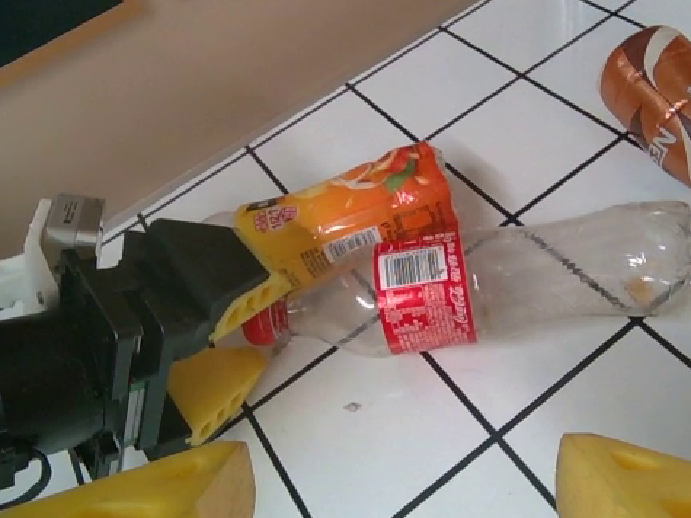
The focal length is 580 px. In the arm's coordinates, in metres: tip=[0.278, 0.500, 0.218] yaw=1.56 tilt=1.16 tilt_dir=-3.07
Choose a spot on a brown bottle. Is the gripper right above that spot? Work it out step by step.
Brown bottle: at (688, 120)
Spot straight below the gripper: below the picture
Gap right in the picture ~ 0.142 m
Gap up in the picture ~ 0.228 m
Picture right, in the arm's axes = (cos(yaw), sin(yaw)) = (cos(1.56), sin(1.56)) = (0.011, 1.000)
Picture up, in the arm's axes = (-sin(yaw), cos(yaw)) = (-1.000, 0.011)
Move = gap right * picture right + gap up * picture up = 0.142 * (0.011, 1.000) + 0.228 * (-1.000, 0.011) = (-0.226, 0.145) m
New position = tip + move = (0.278, 0.500) + (-0.226, 0.145) = (0.052, 0.645) m
Length of the move = sqrt((-0.226)**2 + 0.145**2) = 0.269 m
Lined up (within 0.02 m)? 0.269 >= 0.02, so no
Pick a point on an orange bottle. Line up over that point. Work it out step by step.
Orange bottle: at (362, 207)
Spot straight below the gripper: below the picture
Gap right in the picture ~ -0.044 m
Gap up in the picture ~ 0.194 m
Picture right, in the arm's axes = (cos(yaw), sin(yaw)) = (cos(1.56), sin(1.56)) = (0.011, 1.000)
Picture up, in the arm's axes = (-sin(yaw), cos(yaw)) = (-1.000, 0.011)
Move = gap right * picture right + gap up * picture up = -0.044 * (0.011, 1.000) + 0.194 * (-1.000, 0.011) = (-0.194, -0.042) m
New position = tip + move = (0.278, 0.500) + (-0.194, -0.042) = (0.084, 0.458) m
Length of the move = sqrt((-0.194)**2 + (-0.042)**2) = 0.198 m
Lined up to begin with (within 0.02 m)? 0.198 >= 0.02, so no
